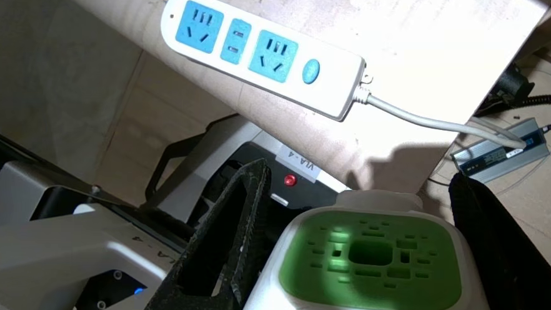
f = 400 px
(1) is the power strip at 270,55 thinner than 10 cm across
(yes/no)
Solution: yes
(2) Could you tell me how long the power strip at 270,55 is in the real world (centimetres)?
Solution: 18.3
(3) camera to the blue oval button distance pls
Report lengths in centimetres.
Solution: 33.3
